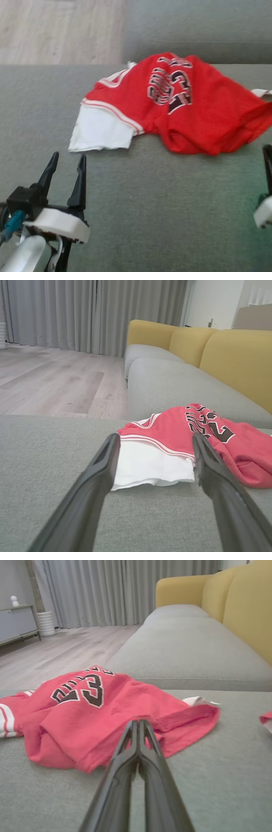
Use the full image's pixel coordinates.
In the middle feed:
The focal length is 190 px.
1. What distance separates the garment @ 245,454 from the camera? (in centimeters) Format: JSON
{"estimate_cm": 26.2}
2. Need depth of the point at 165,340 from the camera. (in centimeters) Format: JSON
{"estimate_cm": 267.5}
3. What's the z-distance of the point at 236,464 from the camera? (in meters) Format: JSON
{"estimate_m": 0.265}
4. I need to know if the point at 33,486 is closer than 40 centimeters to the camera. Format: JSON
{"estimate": true}
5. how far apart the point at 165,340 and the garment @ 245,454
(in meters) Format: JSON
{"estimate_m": 2.689}
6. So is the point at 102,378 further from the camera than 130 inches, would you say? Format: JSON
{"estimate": false}
